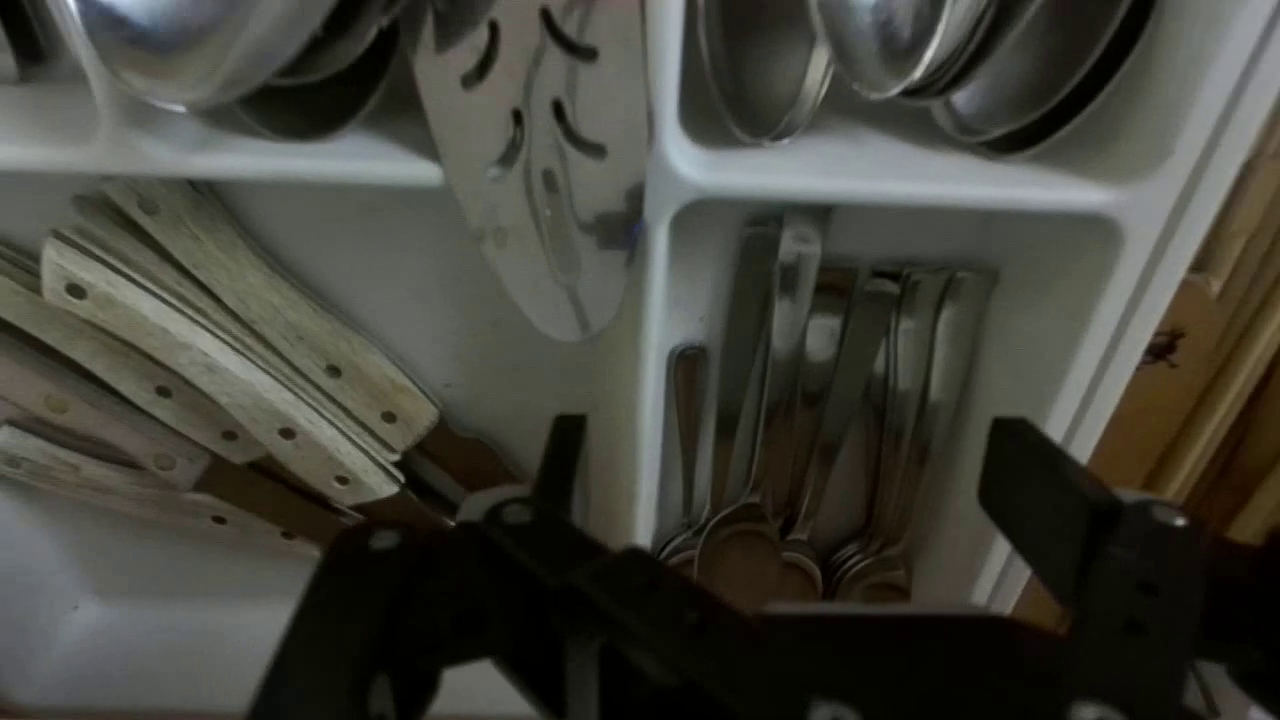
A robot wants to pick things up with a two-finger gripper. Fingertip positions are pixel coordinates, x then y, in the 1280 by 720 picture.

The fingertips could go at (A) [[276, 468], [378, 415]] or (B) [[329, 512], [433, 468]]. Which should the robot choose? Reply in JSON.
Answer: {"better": "A", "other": "slips"}

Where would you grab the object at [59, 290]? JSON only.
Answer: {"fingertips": [[213, 408], [298, 348]]}

